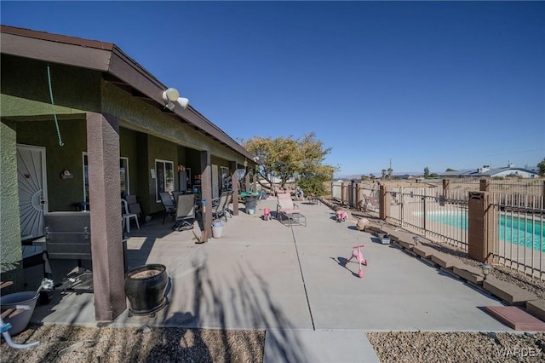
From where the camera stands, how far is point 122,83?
284 cm

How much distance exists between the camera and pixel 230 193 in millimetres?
9094

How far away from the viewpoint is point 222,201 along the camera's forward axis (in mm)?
8281

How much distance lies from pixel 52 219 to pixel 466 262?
6989mm

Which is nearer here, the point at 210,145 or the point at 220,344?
the point at 220,344

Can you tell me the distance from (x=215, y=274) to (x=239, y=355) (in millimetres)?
1967

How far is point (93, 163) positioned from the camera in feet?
8.61

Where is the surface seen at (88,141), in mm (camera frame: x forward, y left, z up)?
(2627, 2083, 447)

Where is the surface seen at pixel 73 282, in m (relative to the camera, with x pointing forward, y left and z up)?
(3.28, 2.80, -1.42)

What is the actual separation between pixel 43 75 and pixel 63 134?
4.27 m

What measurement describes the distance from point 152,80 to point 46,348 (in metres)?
3.24

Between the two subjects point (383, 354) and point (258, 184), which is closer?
point (383, 354)

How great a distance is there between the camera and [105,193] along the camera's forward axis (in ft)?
8.74

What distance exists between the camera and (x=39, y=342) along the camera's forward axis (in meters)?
2.36

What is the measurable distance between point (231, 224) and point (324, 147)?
54.4 feet

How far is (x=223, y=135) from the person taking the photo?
7383mm

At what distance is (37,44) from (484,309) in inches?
233

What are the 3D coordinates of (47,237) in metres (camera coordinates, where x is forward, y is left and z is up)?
(3.16, 3.06, -0.76)

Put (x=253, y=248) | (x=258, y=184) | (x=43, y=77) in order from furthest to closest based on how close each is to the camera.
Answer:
1. (x=258, y=184)
2. (x=253, y=248)
3. (x=43, y=77)

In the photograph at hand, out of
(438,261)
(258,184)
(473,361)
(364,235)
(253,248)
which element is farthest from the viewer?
(258,184)

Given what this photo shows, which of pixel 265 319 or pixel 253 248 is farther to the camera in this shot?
pixel 253 248

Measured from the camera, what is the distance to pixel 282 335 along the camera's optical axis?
8.08ft

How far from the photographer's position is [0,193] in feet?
9.20
